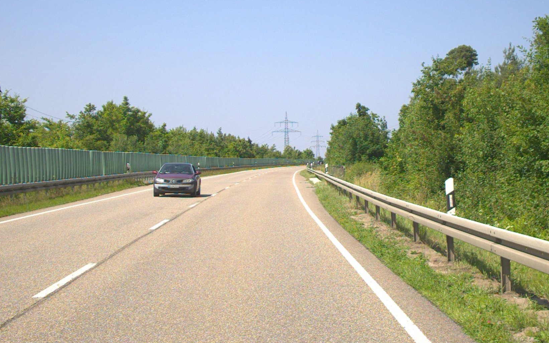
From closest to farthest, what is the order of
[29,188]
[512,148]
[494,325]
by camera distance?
[494,325] → [512,148] → [29,188]

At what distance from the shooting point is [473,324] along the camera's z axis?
1047 centimetres

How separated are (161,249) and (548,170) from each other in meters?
9.92

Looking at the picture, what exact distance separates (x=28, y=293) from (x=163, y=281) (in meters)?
1.90

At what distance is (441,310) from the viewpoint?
11.5m

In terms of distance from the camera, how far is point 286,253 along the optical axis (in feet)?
59.8

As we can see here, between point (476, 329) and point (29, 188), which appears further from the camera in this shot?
point (29, 188)

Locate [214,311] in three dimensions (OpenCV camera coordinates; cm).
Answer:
(-59, 138, 1129)

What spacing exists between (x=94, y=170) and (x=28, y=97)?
11813 millimetres

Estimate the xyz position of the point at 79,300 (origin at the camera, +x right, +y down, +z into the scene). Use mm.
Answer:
(-2066, 1358, 12065)

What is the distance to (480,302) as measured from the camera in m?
12.5

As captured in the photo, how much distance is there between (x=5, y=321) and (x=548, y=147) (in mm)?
16865

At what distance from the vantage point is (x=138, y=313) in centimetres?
1122

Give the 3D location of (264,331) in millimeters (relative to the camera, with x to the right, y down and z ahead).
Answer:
(-87, 1405, 10065)

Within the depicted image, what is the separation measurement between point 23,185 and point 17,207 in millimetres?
4373

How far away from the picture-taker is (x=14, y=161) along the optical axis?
116 feet

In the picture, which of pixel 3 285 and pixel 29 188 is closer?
pixel 3 285

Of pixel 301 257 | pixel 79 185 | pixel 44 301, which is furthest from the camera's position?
pixel 79 185

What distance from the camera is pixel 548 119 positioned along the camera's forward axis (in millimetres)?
24447

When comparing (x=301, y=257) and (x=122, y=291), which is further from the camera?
(x=301, y=257)

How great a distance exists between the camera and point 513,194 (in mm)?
27893

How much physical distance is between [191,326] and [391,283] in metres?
4.21

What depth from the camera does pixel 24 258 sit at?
55.3 ft
